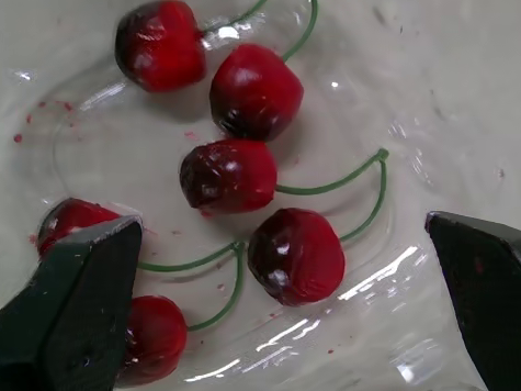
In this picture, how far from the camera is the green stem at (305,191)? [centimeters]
15.6
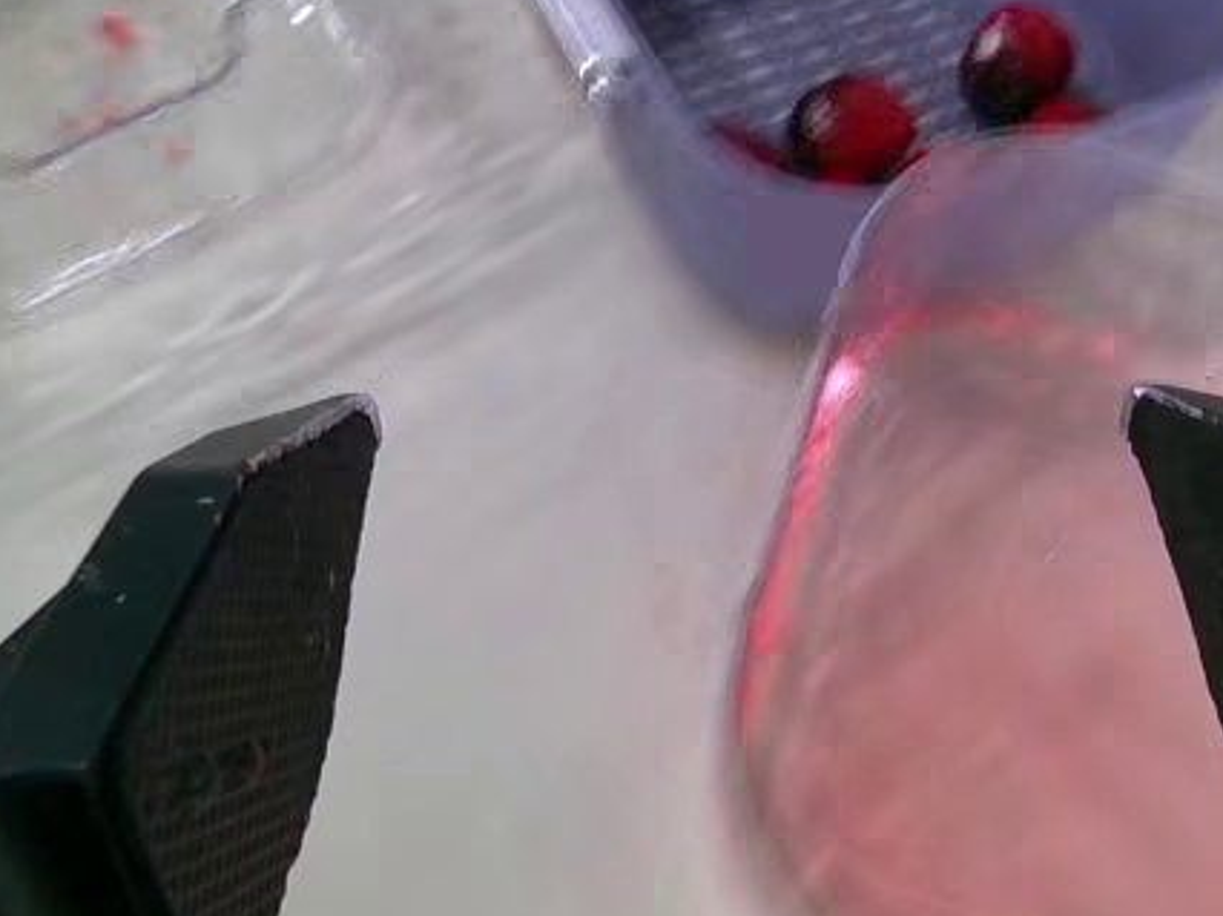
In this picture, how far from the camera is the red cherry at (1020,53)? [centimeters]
28.9
